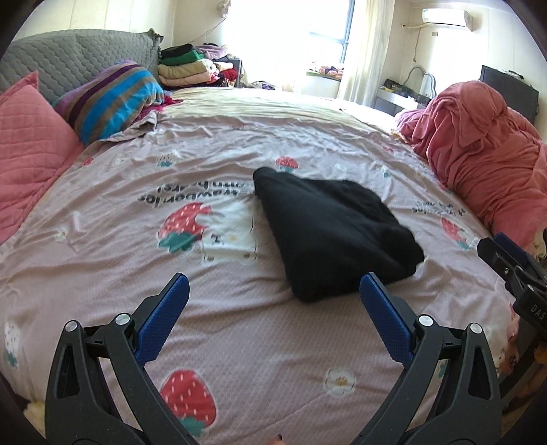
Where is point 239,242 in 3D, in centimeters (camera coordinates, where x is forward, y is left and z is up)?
(29.5, 4.7, -3.3)

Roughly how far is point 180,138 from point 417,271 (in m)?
0.653

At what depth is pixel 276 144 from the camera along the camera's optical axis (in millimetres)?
579

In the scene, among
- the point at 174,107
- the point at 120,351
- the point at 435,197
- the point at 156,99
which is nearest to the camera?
the point at 120,351

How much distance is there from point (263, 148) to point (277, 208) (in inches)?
12.71

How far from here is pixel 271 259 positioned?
0.276 m

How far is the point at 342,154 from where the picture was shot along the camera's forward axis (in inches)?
23.28

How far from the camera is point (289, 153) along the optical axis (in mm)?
551

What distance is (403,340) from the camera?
60 mm

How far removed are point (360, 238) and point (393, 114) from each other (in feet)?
10.134

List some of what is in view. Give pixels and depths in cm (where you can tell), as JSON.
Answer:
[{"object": "striped pillow", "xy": [112, 99], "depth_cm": 50.4}, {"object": "pink strawberry-print sheet", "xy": [205, 308], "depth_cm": 20.4}, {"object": "bundled red blanket", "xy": [478, 154]}, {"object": "black garment", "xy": [333, 229], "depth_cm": 23.9}, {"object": "pink pillow", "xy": [24, 143]}]

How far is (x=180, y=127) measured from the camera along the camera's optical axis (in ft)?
1.980

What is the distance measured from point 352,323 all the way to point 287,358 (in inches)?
3.40

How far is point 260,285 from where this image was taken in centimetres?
24.2

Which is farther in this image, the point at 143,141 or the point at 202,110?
the point at 202,110

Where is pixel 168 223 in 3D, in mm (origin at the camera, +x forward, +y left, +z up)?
(302, 163, -8)

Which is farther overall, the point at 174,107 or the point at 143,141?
the point at 174,107

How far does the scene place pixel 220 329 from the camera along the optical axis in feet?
0.623
